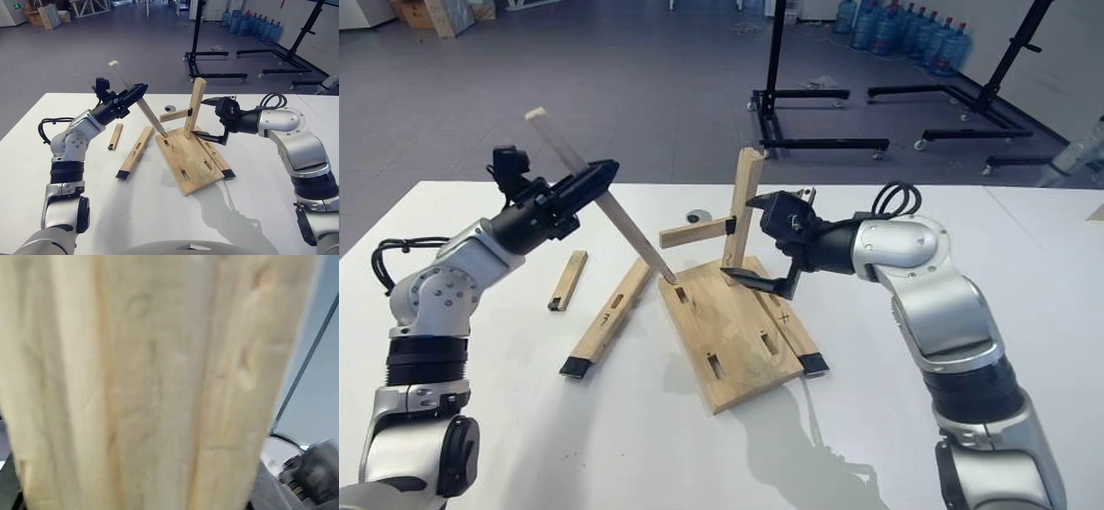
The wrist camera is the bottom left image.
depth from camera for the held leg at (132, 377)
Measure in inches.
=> 1.8 inches
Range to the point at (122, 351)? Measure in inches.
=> 1.8 inches
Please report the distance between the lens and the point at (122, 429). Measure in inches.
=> 1.9 inches
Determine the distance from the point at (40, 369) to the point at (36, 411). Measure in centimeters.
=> 0.8 centimeters
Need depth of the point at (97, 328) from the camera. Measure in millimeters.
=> 45 millimeters
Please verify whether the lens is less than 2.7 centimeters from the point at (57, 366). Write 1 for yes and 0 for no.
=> 0
